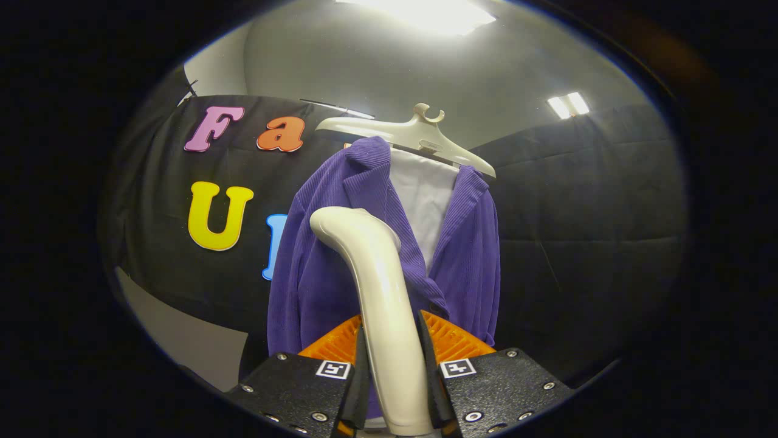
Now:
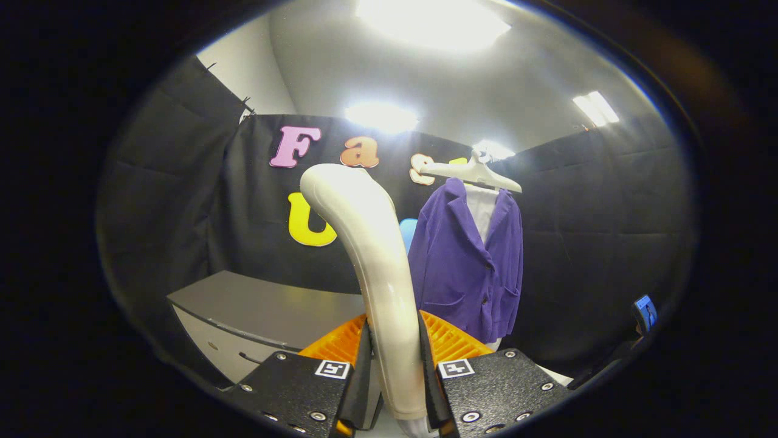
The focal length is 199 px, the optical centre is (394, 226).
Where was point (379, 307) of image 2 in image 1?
moved
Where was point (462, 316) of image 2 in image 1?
hidden
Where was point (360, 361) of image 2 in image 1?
on the gripper
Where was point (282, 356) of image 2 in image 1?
on the gripper
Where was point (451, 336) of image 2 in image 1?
on the gripper
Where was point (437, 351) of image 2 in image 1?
on the gripper
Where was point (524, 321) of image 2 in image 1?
hidden
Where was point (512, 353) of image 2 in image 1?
on the gripper
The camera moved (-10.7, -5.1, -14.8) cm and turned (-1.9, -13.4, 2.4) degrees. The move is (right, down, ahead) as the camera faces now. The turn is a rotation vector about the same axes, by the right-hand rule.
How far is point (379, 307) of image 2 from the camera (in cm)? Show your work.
Same point in image 1: it moved, so can't triangulate
Depth ~ 10.8 cm
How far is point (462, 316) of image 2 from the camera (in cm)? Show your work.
Same point in image 1: hidden, so can't triangulate
Depth ~ 37.3 cm
